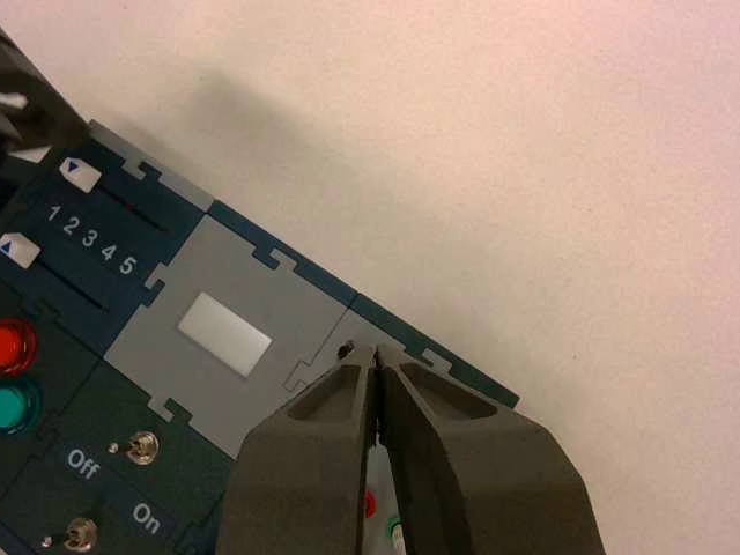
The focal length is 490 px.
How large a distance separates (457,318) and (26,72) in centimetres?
28.1

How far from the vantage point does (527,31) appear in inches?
15.35

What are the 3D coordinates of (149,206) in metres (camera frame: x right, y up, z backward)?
(-0.127, 0.041, -0.278)

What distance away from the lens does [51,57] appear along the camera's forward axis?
0.399 meters

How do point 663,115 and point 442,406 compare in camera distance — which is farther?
point 663,115

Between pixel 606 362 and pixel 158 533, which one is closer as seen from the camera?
pixel 158 533

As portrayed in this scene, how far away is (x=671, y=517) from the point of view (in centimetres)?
31.8

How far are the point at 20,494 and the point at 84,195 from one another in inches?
6.58

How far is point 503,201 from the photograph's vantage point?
1.190 ft

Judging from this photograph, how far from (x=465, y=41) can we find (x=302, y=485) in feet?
1.297

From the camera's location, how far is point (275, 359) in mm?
262

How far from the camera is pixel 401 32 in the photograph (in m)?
0.393

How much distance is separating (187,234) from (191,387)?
0.085m

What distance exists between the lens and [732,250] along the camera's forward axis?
352mm

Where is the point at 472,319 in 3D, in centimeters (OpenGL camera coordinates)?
(7.1, -2.9, -34.6)

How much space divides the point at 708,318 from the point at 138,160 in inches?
15.12

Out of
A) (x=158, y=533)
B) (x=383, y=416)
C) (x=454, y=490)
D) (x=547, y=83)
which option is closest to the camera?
(x=454, y=490)

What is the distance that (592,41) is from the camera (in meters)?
0.387

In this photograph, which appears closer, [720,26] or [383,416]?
[383,416]

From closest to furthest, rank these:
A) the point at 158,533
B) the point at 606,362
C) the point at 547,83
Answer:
the point at 158,533 → the point at 606,362 → the point at 547,83

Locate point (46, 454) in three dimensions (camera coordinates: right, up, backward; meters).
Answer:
(-0.174, -0.095, -0.255)

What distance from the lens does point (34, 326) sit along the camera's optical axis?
0.876ft

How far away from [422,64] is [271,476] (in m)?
0.376
